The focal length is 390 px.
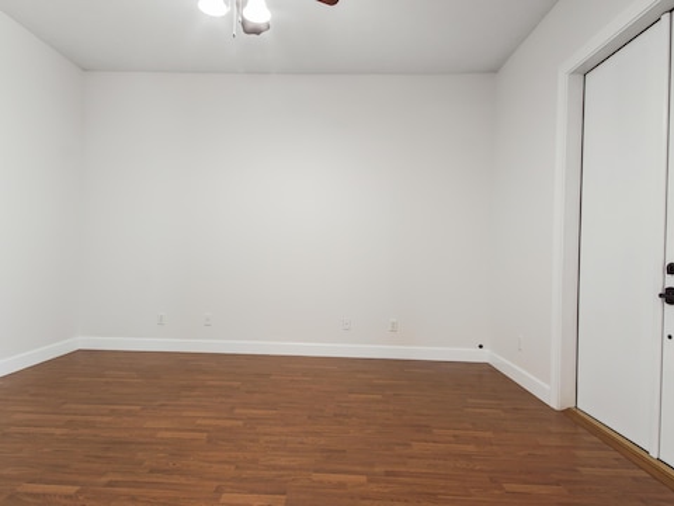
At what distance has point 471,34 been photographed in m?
3.42

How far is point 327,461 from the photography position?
2.02 m

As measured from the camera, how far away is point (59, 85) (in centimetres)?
387

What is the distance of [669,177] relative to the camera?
2.05 meters

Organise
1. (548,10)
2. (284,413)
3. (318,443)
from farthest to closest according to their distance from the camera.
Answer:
(548,10) > (284,413) > (318,443)

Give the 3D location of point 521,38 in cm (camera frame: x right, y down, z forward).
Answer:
(165, -192, 350)

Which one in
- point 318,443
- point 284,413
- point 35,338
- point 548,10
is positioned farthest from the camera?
point 35,338

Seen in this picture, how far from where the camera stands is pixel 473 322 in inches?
164

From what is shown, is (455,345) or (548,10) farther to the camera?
(455,345)

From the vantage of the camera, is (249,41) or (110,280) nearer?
(249,41)

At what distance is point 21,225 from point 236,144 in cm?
216

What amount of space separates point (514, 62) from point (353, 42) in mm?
1546

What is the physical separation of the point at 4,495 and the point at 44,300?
2612 millimetres

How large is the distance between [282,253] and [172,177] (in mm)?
1500

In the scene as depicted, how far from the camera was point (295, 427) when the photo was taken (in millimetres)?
2405

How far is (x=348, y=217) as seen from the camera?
4.21 metres

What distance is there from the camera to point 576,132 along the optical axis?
2.83 metres

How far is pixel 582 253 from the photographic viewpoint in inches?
110

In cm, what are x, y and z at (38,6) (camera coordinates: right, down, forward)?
(-244, -201, 306)

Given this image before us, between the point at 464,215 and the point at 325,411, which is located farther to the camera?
the point at 464,215

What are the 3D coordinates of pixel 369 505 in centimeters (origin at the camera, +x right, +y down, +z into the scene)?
(14, 109, 167)

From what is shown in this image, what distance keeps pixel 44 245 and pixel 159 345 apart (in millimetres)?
1513

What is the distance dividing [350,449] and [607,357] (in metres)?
1.73
